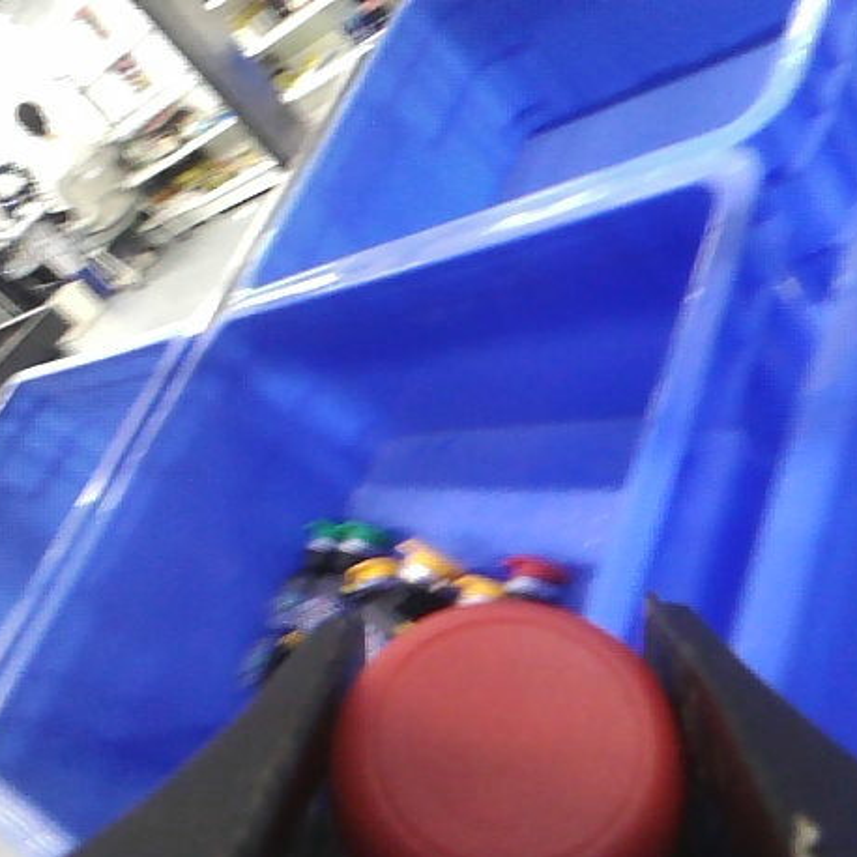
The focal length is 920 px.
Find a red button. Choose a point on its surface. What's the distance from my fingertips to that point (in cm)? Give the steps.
Where the fingertips would meet: pixel (510, 680), depth ~ 11.7 cm
Red button: pixel (506, 740), depth ~ 9.4 cm
Forward = object depth - fingertip depth = 9.4 - 11.7 = -2.3 cm
Right of the fingertips ~ -0.1 cm
Down from the fingertips ~ 0.0 cm
Total distance = sqrt(forward**2 + right**2 + down**2) = sqrt((-2.3)**2 + (-0.1)**2 + 0.0**2) = 2.3 cm
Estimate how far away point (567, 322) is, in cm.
47.7
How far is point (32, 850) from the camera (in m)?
0.410
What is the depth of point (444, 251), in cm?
47.0
